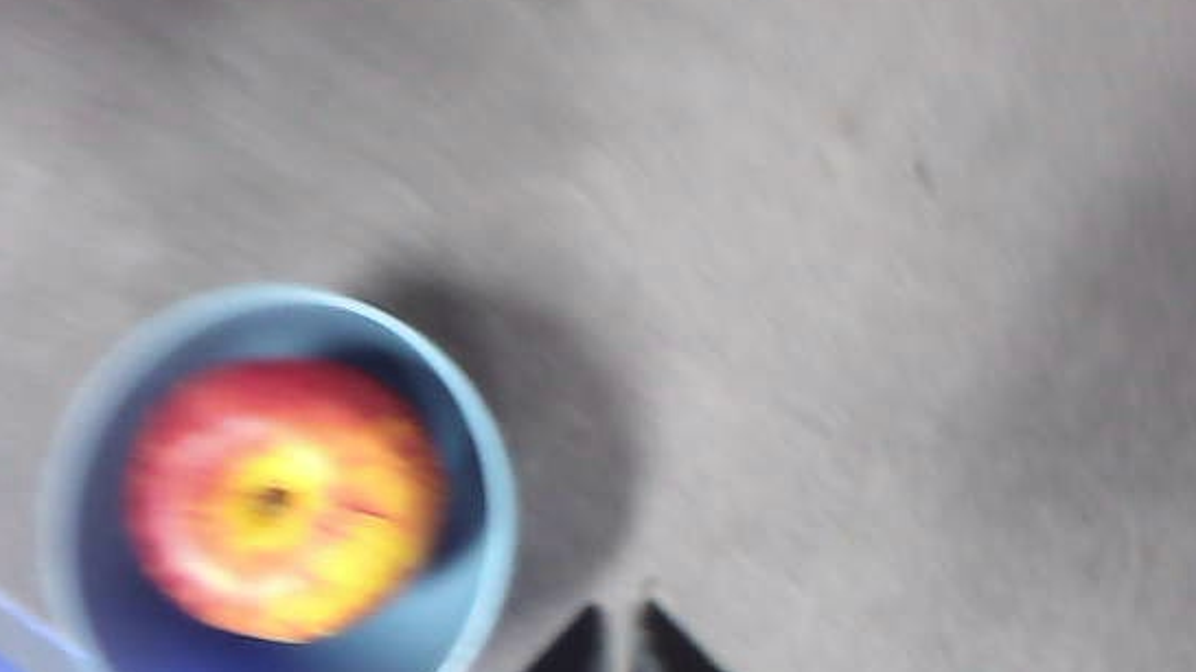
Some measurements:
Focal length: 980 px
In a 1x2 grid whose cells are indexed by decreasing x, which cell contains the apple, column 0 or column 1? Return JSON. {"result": "column 1"}
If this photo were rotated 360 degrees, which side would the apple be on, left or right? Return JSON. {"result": "left"}
